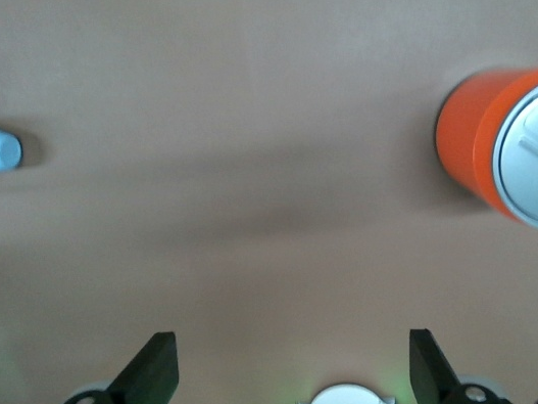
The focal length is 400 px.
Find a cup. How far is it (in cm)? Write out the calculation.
Pixel: (4, 151)
Opposite edges: (7, 131), (7, 171)
Apparent span = 171 - 131 = 40 px
Physical span ≈ 6.0 cm
Depth = focal length · physical span / apparent span = 400 · 6.0 / 40 = 60.0 cm
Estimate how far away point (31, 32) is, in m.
0.571
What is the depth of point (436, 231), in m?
0.636
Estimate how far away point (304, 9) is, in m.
0.551
